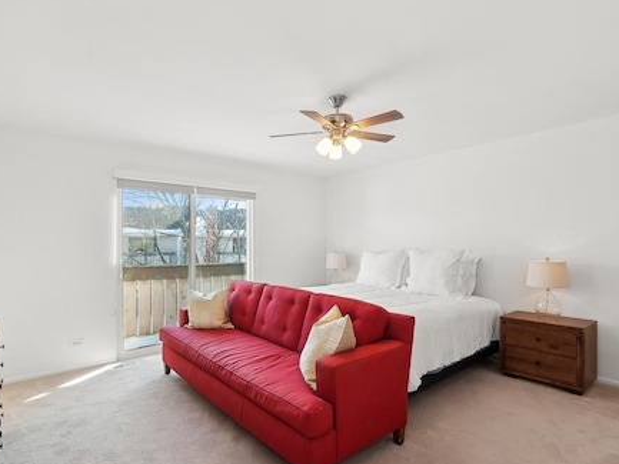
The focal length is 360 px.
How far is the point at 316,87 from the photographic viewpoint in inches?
101

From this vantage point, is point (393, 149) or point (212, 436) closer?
point (212, 436)

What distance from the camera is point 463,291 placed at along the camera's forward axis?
400 cm

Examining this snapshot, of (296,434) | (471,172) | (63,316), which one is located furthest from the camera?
(471,172)

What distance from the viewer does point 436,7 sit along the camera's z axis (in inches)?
70.2

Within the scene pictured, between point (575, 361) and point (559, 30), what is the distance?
8.37 feet

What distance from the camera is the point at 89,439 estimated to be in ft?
7.16

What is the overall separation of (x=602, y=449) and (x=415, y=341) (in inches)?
47.2

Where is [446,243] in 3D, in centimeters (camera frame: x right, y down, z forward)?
(161, 15, 445)

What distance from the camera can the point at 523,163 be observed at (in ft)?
12.7

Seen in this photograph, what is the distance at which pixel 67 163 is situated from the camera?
337 centimetres

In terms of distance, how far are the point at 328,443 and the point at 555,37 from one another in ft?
8.14

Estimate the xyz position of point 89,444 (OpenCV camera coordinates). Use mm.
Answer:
(-1412, 1361, 2121)

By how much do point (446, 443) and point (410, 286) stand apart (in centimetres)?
207

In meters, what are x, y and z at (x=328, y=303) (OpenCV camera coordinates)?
(0.12, 0.53, 2.63)

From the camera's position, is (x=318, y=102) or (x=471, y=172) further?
(x=471, y=172)

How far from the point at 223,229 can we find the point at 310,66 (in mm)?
2911

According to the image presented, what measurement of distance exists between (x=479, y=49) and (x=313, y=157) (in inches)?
101

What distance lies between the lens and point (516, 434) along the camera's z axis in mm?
2466

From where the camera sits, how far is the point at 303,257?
5585 millimetres

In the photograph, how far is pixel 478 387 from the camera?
3.25 metres

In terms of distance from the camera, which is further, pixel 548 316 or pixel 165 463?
pixel 548 316

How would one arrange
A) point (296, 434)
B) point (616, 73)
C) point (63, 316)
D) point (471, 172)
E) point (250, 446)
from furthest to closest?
point (471, 172), point (63, 316), point (616, 73), point (250, 446), point (296, 434)
